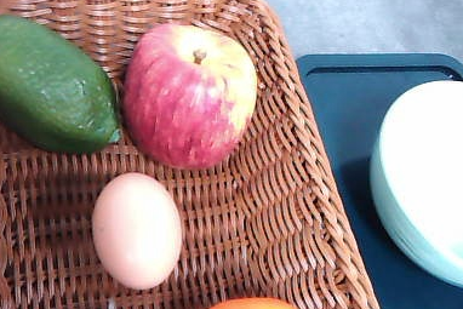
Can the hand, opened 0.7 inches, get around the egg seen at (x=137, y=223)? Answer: No.
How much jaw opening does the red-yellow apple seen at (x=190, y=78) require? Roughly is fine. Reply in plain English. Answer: That'd be about 3 inches.
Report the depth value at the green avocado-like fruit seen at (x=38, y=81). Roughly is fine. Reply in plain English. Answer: Looks like 10 inches.
